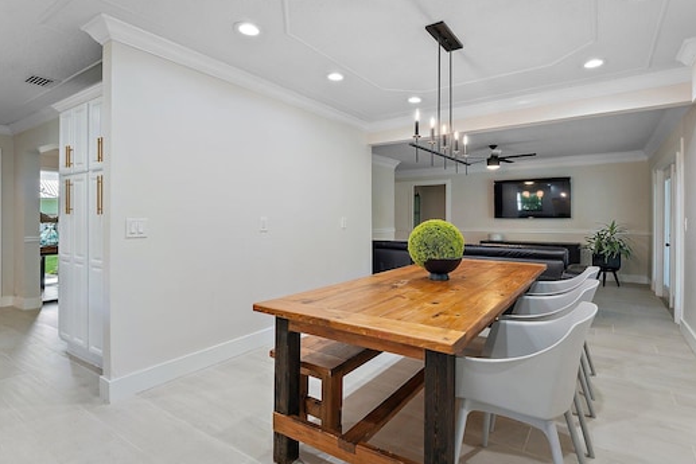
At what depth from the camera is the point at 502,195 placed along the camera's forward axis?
778 centimetres

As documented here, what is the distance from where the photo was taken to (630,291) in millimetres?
5551

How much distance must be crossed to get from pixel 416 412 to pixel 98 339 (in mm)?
2473

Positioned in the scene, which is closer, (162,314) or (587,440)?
(587,440)

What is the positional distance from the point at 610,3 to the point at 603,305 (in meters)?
4.02

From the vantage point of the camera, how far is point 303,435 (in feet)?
5.79

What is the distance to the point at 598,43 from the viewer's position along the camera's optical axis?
8.01 feet

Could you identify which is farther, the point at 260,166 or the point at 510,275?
the point at 260,166

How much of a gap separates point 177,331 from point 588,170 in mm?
7497

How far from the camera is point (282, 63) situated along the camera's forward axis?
3.02 m

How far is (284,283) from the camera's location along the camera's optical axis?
3.76 metres

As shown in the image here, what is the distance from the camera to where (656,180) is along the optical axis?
5.50m

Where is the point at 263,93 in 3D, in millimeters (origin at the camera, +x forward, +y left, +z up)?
(3445, 771, 1290)

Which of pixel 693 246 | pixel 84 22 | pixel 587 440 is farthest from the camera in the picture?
pixel 693 246

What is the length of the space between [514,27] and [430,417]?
239 centimetres

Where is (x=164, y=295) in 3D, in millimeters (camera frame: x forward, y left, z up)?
(2839, 1309, -449)

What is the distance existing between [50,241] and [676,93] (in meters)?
9.57

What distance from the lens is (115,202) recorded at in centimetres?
253

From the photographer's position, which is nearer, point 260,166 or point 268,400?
point 268,400

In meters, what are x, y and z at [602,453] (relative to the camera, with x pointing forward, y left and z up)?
(1.80, -1.27, -1.10)

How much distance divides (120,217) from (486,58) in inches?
113

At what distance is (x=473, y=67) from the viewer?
295 cm

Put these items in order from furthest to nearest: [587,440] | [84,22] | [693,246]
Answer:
1. [693,246]
2. [84,22]
3. [587,440]
